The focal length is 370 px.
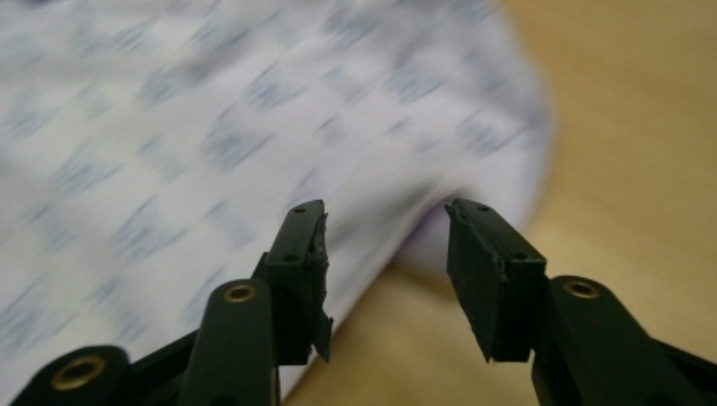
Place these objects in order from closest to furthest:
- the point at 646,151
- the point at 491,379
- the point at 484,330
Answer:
the point at 484,330 < the point at 491,379 < the point at 646,151

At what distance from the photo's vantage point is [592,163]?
197 millimetres

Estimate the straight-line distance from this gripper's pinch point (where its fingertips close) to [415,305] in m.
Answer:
0.068

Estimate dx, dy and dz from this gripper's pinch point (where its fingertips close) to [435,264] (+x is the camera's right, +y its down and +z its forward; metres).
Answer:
(0.027, 0.022, 0.060)

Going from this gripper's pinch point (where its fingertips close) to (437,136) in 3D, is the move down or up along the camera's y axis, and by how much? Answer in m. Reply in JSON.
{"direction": "up", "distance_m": 0.043}

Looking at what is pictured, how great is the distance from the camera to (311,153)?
20.4 cm

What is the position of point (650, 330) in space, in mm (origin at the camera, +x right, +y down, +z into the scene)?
(127, 55, 158)

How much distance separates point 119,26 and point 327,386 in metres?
0.271

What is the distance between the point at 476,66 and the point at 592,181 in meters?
0.096

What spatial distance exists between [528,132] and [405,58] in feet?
0.290

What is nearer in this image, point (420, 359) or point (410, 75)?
point (420, 359)

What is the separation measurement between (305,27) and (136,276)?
18.1cm

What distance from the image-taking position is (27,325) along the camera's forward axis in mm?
164

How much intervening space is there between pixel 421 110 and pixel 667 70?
158 millimetres

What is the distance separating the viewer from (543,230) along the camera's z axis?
0.178 m

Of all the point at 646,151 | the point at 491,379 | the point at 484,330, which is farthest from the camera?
the point at 646,151

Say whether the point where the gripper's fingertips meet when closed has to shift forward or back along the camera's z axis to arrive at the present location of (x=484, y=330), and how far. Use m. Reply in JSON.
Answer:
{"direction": "back", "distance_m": 0.034}

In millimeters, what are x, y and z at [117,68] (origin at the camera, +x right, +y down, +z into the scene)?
(-155, -87, 236)

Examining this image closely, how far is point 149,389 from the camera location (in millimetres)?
60

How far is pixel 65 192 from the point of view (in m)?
0.192

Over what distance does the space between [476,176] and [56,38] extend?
0.283 metres

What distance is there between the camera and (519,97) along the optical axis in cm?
21.4

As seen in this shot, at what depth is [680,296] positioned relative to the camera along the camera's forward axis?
0.165m

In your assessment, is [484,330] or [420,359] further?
[420,359]

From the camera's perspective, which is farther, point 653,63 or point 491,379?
point 653,63

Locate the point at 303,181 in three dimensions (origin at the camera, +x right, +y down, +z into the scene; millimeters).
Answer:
(-29, -11, 196)

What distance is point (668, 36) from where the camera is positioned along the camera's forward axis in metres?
0.241
